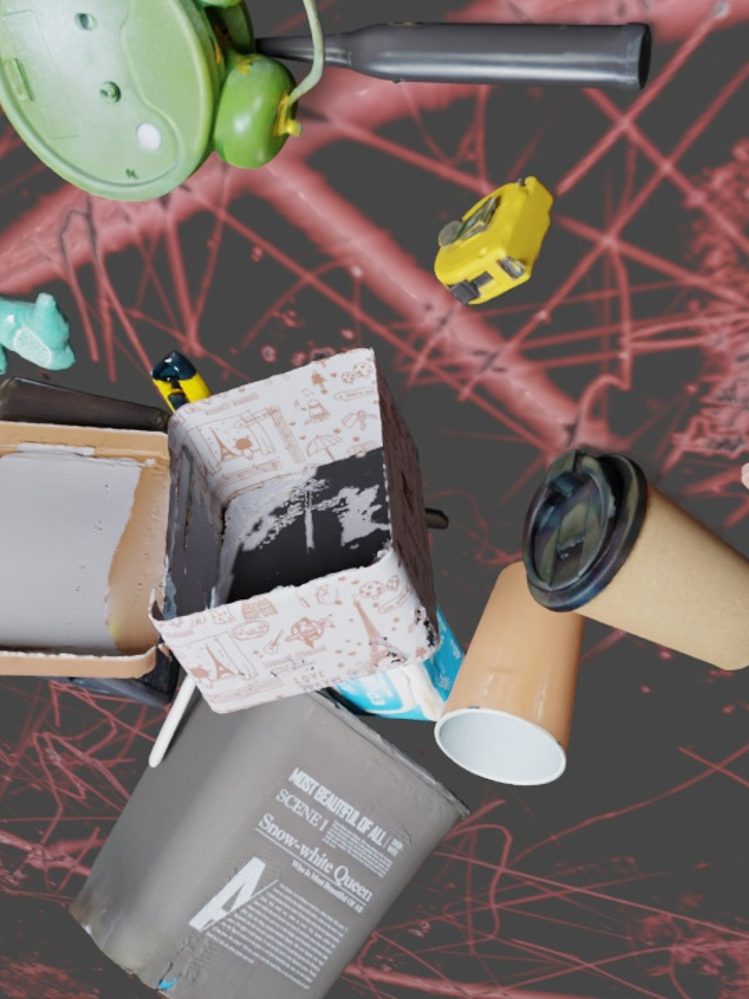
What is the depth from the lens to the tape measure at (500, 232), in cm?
58.4
